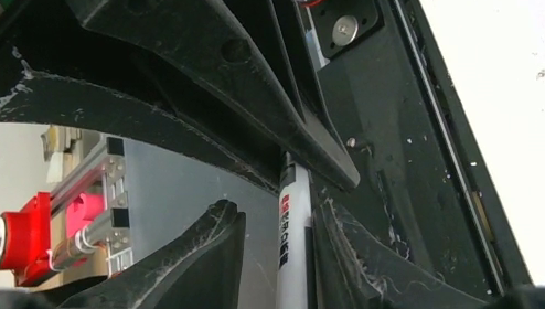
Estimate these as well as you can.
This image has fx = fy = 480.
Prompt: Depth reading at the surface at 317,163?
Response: 16.5 centimeters or so.

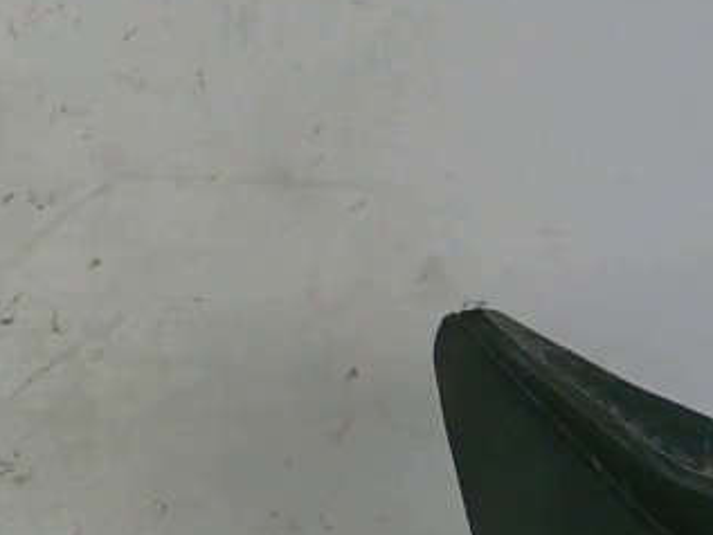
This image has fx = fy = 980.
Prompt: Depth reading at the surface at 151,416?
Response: 34.8 centimeters or so.

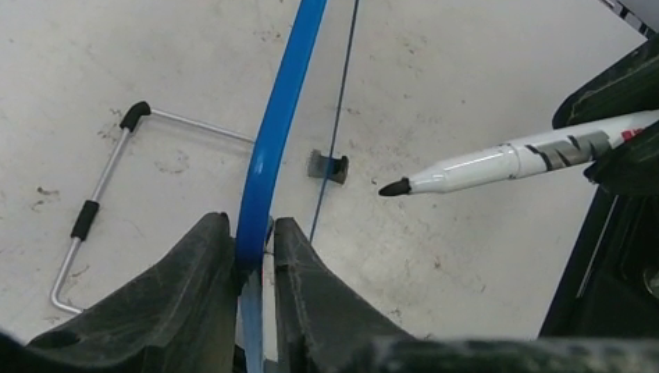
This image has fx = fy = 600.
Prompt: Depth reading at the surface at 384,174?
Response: 50.0 centimeters or so.

